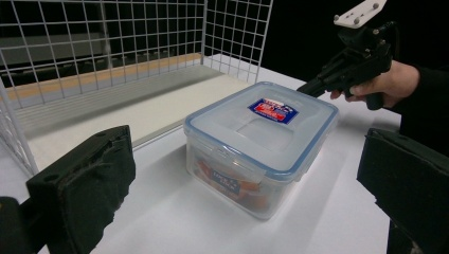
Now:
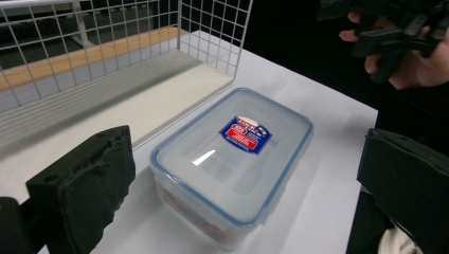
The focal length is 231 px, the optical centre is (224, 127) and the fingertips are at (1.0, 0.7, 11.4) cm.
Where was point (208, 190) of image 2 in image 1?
[242, 146]
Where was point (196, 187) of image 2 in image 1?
[230, 143]
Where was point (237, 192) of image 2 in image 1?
[271, 149]
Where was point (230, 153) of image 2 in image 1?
[260, 122]
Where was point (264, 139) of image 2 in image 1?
[291, 114]
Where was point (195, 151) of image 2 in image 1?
[226, 119]
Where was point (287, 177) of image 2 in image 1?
[319, 143]
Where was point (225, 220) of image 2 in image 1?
[259, 169]
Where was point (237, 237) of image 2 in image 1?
[273, 199]
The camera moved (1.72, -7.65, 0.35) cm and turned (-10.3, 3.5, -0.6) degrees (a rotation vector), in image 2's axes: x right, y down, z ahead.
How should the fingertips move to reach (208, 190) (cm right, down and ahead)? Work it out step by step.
Match in image 1: (242, 146)
Lens distortion: small
Without the rotation = (242, 146) rotated by (10.3, -3.5, 0.6) degrees = (228, 104)
Parallax in y = 104 − 190 = -86 px
Pixels from centre = 104 − 127 = -23 px
Depth = (focal length × move down − pixels from centre × move ahead) ÷ parallax = (231 × (-7.65) − (-23) × 0.35) ÷ (-86) = (-1767.15 − (-8.05)) ÷ (-86) = -1759.1 ÷ (-86) = 20.5 cm
Right of the camera = (x − centre x) × depth ÷ focal length = (208 − 224) × 20.5 ÷ 231 = -1.4 cm
Down from the camera = (y − centre y) × depth ÷ focal length = (190 − 127) × 20.5 ÷ 231 = 5.6 cm
Offset = (right, down, depth) − fingertips = (-1.4, 5.6, 20.5) − (1.0, 0.7, 11.4) = (-2.4, 4.9, 9.1) cm
Between the fingers? no
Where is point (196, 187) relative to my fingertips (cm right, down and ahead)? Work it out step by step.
Match in image 1: (230, 143)
Lens distortion: small
Without the rotation = (230, 143) rotated by (10.3, -3.5, 0.6) degrees = (216, 101)
Parallax in y = 101 − 187 = -86 px
Pixels from centre = 101 − 127 = -26 px
Depth = (focal length × move down − pixels from centre × move ahead) ÷ parallax = (231 × (-7.65) − (-26) × 0.35) ÷ (-86) = (-1767.15 − (-9.1)) ÷ (-86) = -1758.05 ÷ (-86) = 20.4 cm
Right of the camera = (x − centre x) × depth ÷ focal length = (196 − 224) × 20.4 ÷ 231 = -2.5 cm
Down from the camera = (y − centre y) × depth ÷ focal length = (187 − 127) × 20.4 ÷ 231 = 5.3 cm
Offset = (right, down, depth) − fingertips = (-2.5, 5.3, 20.4) − (1.0, 0.7, 11.4) = (-3.5, 4.6, 9.0) cm
Between the fingers? no
